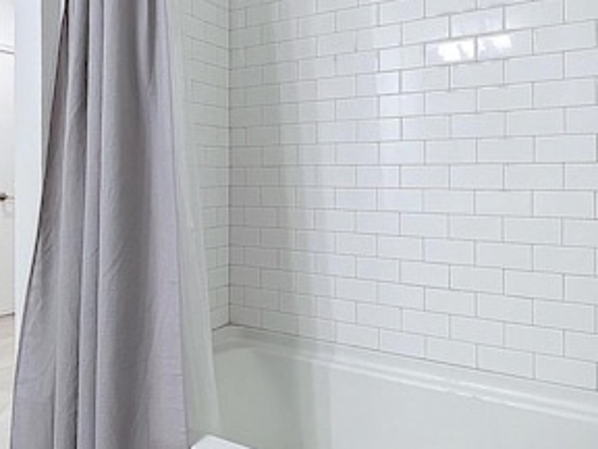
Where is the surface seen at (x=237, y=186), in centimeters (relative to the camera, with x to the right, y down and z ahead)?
(-24, -15, 217)

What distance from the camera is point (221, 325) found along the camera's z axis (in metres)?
2.18

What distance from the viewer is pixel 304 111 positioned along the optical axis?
1.98 m

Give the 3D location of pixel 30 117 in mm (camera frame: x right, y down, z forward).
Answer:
(-708, -284, 1448)

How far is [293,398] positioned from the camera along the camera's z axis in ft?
6.42

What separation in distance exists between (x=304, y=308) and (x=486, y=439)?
27.4 inches

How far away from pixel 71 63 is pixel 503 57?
1166 millimetres

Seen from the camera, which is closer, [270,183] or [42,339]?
[42,339]

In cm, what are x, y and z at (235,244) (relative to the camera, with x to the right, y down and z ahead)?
(-25, 6, 219)

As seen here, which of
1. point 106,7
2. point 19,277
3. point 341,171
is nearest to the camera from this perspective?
point 106,7

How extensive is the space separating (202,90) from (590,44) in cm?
122

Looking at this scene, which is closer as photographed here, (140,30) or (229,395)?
(140,30)

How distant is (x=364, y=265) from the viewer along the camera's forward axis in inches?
75.7

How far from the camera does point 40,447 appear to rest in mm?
1426

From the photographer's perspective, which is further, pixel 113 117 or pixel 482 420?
pixel 482 420

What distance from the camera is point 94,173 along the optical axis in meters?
1.29

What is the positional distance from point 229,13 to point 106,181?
43.8 inches

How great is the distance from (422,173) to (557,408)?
2.33 ft

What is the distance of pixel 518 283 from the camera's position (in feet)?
5.50

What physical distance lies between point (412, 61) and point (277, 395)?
3.83ft

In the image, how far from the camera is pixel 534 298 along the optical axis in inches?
65.3

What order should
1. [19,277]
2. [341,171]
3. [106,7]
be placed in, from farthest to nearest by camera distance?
[341,171] → [19,277] → [106,7]

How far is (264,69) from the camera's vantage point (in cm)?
205
